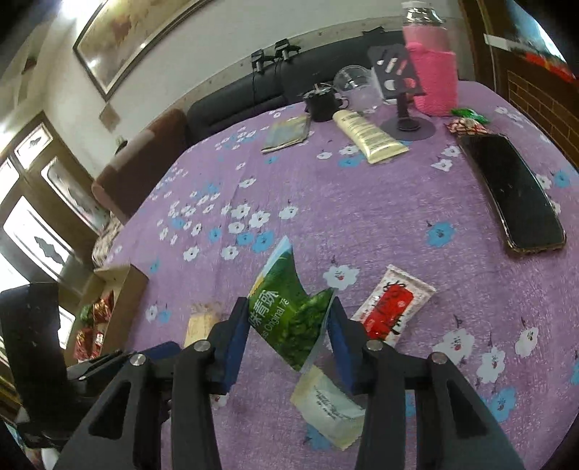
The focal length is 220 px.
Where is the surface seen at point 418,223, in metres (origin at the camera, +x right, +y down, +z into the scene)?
(0.107, -0.017, 0.160)

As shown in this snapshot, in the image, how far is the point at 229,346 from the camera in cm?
7.9

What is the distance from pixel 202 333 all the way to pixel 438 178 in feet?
0.868

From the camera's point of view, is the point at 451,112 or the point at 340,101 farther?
the point at 340,101

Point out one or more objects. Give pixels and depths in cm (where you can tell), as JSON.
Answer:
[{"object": "pink-sleeved bottle", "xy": [432, 76]}, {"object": "clear cup", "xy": [355, 87]}, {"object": "flat pouch", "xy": [288, 134], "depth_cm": 35.9}, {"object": "cream tube", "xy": [369, 136], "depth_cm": 23.9}, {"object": "green snack packet", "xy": [290, 311], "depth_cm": 10.2}, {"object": "white packet", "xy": [328, 405], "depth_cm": 9.8}]

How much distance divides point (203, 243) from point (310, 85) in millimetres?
1217

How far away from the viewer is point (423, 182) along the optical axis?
0.593 ft

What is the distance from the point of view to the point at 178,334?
196 mm

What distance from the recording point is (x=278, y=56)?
1.027 metres

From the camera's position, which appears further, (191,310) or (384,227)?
(191,310)

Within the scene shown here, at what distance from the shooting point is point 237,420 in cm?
12.3

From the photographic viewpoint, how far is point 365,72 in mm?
289

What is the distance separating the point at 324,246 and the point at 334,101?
0.977 feet

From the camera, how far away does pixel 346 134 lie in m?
0.293

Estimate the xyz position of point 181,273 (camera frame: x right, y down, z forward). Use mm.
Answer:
(-132, 35, 250)

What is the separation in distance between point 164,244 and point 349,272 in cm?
28.6

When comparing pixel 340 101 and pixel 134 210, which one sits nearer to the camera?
pixel 340 101

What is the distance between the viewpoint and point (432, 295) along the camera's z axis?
0.406 feet
